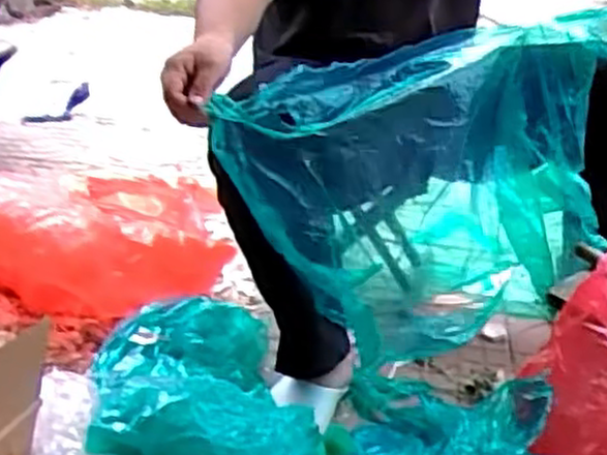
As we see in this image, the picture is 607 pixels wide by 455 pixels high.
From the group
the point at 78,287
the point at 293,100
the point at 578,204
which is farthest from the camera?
the point at 78,287

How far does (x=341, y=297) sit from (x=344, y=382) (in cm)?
27.3

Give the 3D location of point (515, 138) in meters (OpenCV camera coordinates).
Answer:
(0.355, -0.150, 1.340)

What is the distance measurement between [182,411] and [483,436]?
1.386 feet

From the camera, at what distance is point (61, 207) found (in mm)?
1480

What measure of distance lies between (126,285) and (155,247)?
0.092 metres

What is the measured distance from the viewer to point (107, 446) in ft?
3.625

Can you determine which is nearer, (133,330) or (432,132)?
(432,132)

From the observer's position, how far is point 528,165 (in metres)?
1.366

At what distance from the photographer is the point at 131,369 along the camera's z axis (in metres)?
1.272

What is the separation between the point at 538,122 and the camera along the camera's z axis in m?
1.318

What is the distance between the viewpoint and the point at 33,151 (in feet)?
8.458

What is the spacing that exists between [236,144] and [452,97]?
33.5 centimetres

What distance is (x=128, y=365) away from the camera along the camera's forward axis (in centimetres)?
128.2

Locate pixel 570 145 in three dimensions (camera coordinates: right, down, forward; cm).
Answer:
(44.5, -13.7, 133.5)

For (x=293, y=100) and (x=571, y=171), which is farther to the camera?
(x=571, y=171)

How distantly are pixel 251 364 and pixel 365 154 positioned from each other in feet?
1.590

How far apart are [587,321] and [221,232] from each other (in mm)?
1126

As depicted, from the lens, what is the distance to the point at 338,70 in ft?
3.460

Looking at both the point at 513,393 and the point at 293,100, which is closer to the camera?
the point at 293,100

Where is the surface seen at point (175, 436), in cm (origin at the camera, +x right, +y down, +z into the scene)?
(-16.5, 26.9, 103.4)

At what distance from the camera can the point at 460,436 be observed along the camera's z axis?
1.148 m

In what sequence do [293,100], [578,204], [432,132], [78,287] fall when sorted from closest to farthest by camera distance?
[293,100], [432,132], [578,204], [78,287]
